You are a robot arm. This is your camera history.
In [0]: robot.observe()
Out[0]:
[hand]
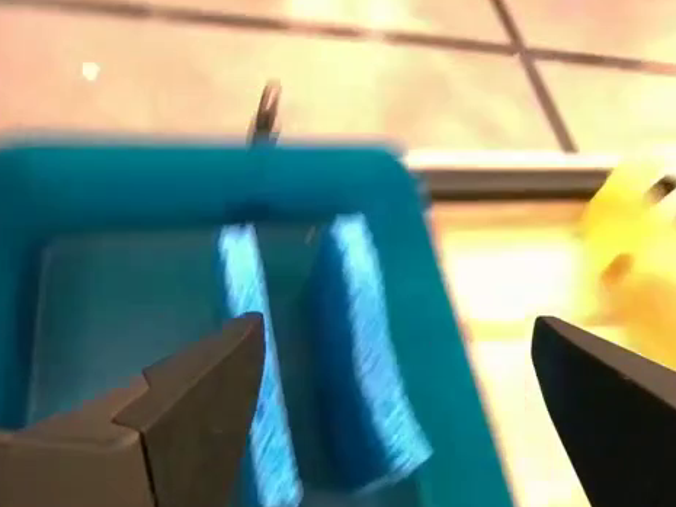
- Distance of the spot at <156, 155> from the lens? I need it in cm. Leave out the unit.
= 21.3
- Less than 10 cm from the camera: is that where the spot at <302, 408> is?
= No
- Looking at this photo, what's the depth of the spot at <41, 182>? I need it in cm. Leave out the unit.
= 21.1
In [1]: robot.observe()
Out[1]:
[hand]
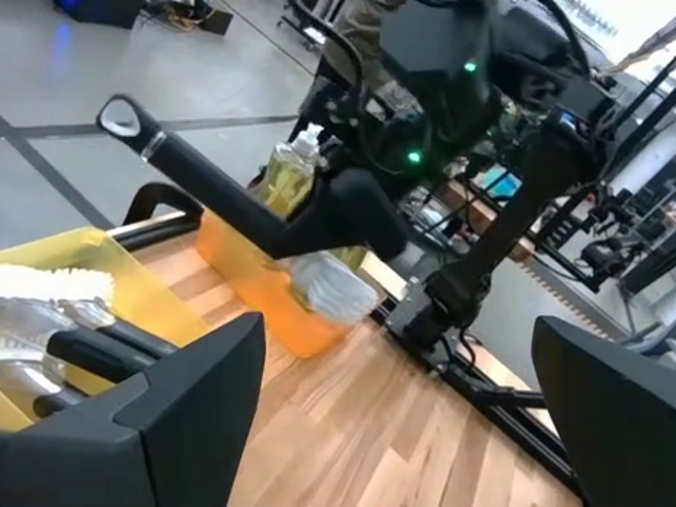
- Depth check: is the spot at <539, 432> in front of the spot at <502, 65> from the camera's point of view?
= No
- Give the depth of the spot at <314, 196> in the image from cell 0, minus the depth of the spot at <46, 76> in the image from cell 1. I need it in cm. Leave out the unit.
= -218.9
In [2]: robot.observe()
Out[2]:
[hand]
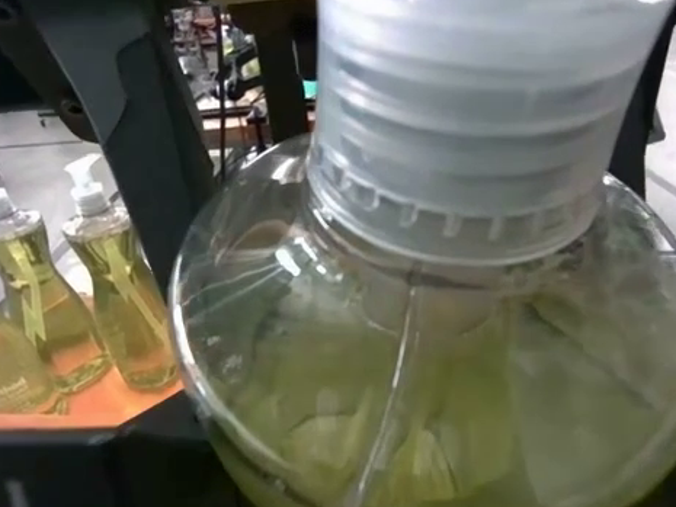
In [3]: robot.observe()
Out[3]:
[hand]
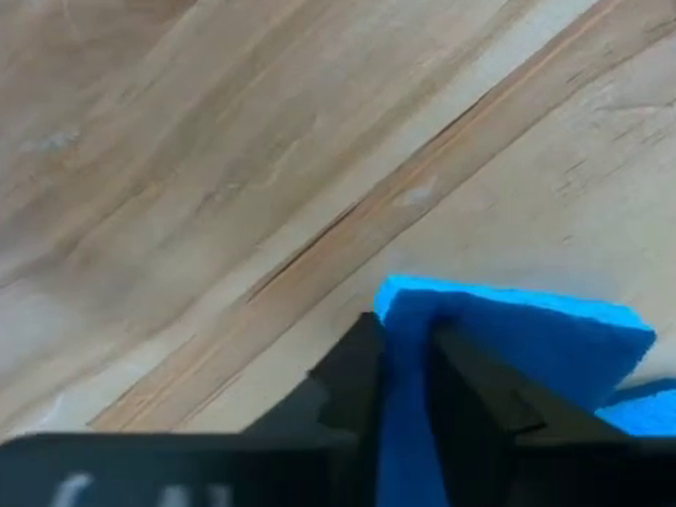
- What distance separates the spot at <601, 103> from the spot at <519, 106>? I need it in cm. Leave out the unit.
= 1.6
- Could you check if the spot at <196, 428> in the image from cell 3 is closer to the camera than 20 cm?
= Yes
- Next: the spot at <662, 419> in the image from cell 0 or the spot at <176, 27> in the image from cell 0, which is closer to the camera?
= spot at <662, 419> in the image from cell 0
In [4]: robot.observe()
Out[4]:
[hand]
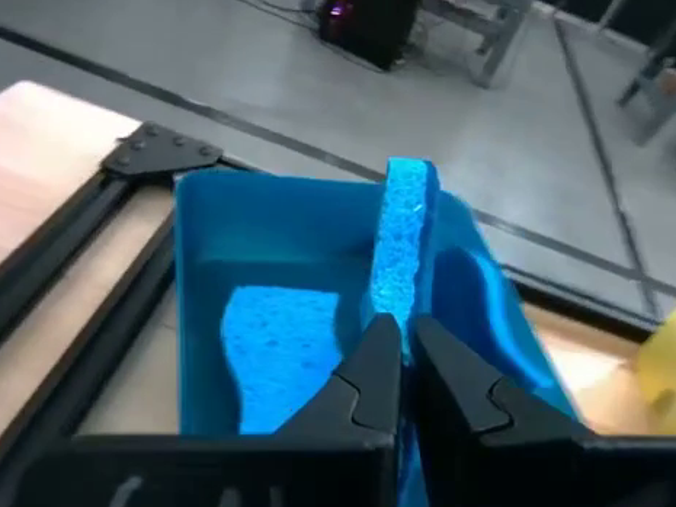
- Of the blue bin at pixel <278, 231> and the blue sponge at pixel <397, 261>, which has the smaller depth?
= blue sponge
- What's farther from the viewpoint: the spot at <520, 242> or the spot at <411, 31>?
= spot at <411, 31>
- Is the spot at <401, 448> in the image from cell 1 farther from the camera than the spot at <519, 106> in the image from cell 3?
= Yes
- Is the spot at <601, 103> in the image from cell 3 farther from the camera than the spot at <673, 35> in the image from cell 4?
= No
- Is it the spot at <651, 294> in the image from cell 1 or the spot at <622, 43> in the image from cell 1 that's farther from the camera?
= spot at <651, 294> in the image from cell 1
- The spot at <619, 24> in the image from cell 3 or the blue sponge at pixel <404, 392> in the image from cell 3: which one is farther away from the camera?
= blue sponge at pixel <404, 392> in the image from cell 3
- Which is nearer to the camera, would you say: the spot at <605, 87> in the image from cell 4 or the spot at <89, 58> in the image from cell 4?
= spot at <89, 58> in the image from cell 4
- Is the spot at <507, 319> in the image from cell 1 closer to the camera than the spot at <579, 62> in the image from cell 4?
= Yes
